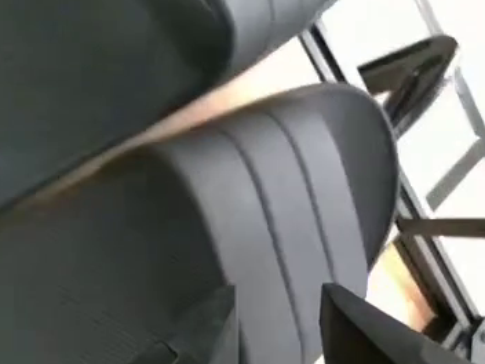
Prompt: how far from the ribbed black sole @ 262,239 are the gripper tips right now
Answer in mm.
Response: About 64 millimeters.

